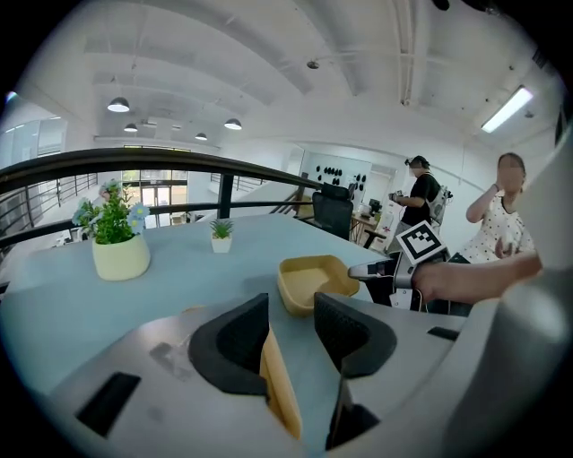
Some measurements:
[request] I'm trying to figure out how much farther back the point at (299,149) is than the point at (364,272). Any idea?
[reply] approximately 4.48 metres
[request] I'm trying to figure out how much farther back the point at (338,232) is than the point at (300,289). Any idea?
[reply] approximately 1.08 metres
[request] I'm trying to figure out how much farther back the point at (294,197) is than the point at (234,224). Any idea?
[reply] approximately 3.10 metres
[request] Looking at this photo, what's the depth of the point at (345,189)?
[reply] approximately 1.42 metres
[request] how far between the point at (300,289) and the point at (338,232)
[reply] approximately 1.20 metres
